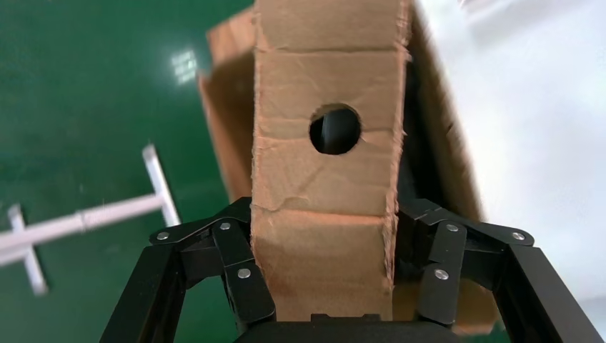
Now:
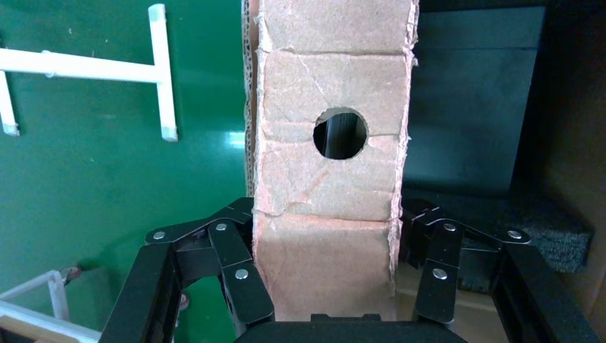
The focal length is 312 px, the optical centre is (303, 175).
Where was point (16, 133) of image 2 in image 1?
[46, 291]
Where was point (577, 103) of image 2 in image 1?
[428, 144]
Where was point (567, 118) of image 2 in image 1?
[429, 152]
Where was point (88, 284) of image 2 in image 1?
out of view
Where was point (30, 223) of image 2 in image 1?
out of view
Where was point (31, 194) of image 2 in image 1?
out of view
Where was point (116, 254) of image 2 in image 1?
out of view
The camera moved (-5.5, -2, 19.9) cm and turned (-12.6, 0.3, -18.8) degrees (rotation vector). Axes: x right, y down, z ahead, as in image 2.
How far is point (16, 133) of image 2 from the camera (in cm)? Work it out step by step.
Same point in image 1: (46, 291)
Lens distortion: small
Without the rotation = (46, 291) rotated by (12.6, -0.3, 18.8) degrees = (38, 134)
Disparity in x = 38 − 16 = 22 px
Pixels from centre = 38 − 303 = -265 px
Depth = (focal length × move right − pixels from centre × move ahead) ÷ disparity = (312 × (-5.5) − (-265) × 19.9) ÷ 22 = (-1716 − (-5273.5)) ÷ 22 = 3557.5 ÷ 22 = 161.7 cm
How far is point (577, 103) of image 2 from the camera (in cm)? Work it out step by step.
Same point in image 1: (428, 144)
Lens distortion: small
Without the rotation = (428, 144) rotated by (12.6, -0.3, 18.8) degrees = (445, 118)
Disparity in x = 445 − 577 = -132 px
Pixels from centre = 445 − 303 = 142 px
Depth = (focal length × move right − pixels from centre × move ahead) ÷ disparity = (312 × (-5.5) − 142 × 19.9) ÷ (-132) = (-1716 − 2825.8) ÷ (-132) = -4541.8 ÷ (-132) = 34.4 cm
